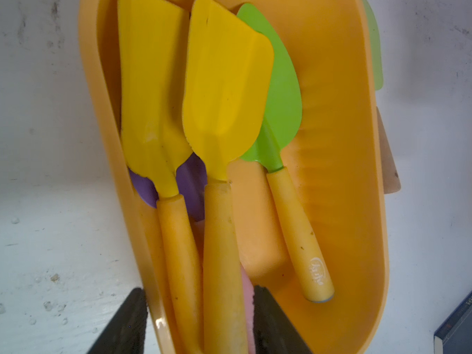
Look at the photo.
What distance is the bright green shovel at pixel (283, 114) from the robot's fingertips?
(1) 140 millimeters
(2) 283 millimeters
(1) 140 millimeters

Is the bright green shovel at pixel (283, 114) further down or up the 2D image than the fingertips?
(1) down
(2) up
(2) up

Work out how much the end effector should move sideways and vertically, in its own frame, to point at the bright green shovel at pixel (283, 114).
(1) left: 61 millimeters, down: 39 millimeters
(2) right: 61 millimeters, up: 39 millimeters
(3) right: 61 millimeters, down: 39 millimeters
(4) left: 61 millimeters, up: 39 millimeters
(2) right: 61 millimeters, up: 39 millimeters

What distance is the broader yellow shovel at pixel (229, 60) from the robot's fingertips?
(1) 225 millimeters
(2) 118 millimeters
(2) 118 millimeters

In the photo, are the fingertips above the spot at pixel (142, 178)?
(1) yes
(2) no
(2) no

